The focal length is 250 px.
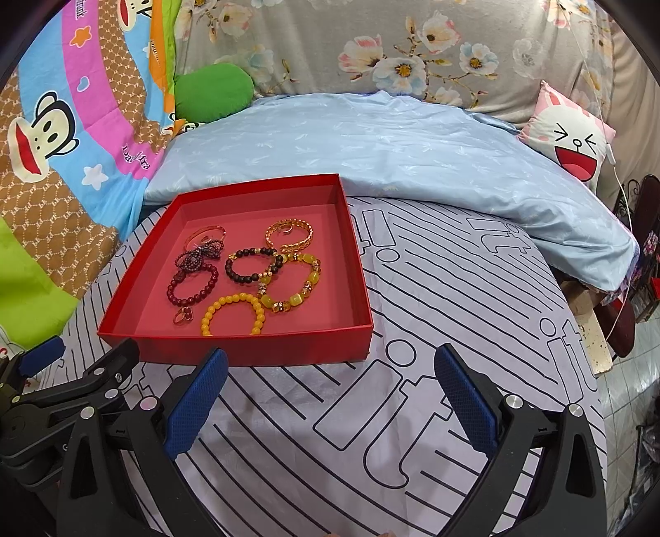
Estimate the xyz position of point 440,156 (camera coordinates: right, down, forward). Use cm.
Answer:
(21.4, -23.7, 42.7)

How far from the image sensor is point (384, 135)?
1.631ft

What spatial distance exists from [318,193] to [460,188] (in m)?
0.215

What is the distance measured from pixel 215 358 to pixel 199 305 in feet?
0.559

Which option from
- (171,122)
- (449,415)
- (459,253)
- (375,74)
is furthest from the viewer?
(375,74)

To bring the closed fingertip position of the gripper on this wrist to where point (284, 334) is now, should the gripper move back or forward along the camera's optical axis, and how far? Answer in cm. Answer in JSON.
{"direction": "forward", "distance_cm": 2.7}

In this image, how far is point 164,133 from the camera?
522 mm

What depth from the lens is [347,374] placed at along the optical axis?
0.619 ft

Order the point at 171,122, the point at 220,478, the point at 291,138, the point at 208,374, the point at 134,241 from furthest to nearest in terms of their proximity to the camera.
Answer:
1. the point at 171,122
2. the point at 291,138
3. the point at 134,241
4. the point at 220,478
5. the point at 208,374

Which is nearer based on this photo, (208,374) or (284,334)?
(208,374)

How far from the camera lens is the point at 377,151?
42.1cm

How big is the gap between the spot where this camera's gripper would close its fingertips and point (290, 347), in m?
0.050

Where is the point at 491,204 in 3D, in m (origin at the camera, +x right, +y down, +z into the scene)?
(0.251, -0.115, 0.333)

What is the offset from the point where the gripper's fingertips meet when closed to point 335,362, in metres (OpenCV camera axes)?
(0.003, 0.030, 0.066)

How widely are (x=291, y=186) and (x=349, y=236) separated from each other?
135mm

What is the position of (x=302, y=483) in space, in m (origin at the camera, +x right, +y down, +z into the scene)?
(-0.020, 0.139, 0.131)

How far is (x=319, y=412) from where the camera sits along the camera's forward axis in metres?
0.168

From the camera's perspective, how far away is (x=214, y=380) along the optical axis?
88 millimetres

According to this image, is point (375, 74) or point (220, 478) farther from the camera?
point (375, 74)

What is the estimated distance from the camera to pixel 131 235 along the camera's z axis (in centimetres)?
33.4

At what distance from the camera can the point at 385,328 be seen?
0.216m

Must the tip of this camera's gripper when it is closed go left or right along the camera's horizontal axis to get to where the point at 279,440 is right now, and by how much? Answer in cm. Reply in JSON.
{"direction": "left", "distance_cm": 3.8}

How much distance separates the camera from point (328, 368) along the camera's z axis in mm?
193

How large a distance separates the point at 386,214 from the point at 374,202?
32 mm

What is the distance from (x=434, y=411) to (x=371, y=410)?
49 mm

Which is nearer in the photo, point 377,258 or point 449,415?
point 449,415

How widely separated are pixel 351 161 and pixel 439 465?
16.32 inches
